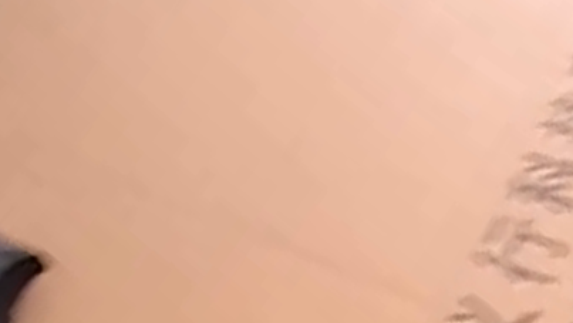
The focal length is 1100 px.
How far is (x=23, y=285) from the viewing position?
0.40 metres

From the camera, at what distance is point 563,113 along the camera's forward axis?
46.6 cm

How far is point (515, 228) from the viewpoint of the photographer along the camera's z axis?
0.43 m

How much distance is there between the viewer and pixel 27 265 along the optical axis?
40.3 cm

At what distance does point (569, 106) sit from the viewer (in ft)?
1.54

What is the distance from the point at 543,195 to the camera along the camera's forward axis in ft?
1.43
